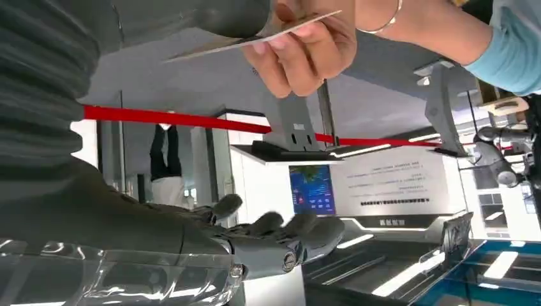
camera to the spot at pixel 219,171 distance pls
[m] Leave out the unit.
3.60
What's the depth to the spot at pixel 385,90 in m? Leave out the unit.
3.56
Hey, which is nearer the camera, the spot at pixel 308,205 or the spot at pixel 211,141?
spot at pixel 211,141
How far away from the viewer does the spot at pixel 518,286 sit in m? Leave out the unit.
3.15
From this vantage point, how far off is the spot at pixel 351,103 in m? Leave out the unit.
3.98
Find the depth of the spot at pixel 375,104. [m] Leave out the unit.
4.17
